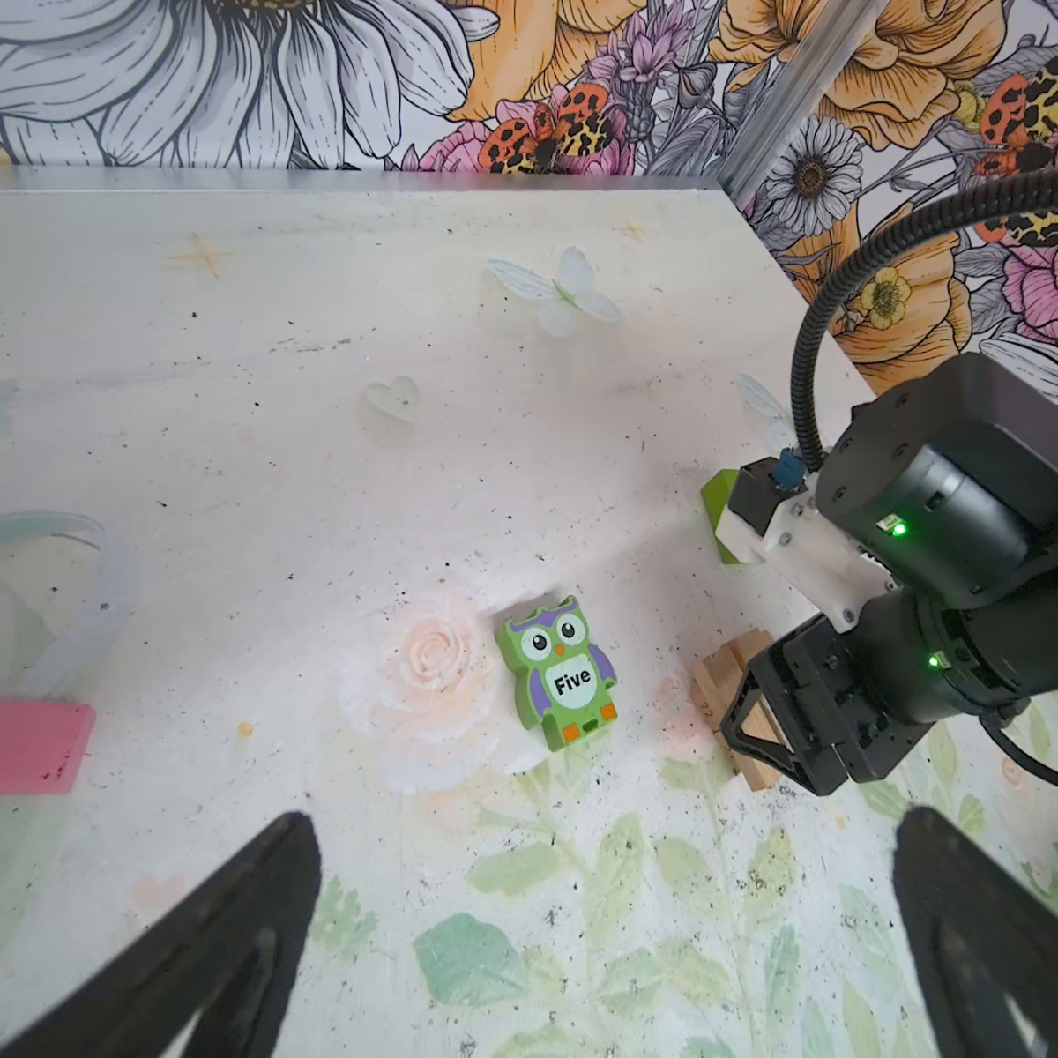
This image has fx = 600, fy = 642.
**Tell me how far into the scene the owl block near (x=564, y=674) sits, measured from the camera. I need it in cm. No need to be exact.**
approx. 33 cm

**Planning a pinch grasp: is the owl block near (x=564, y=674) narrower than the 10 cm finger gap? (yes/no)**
yes

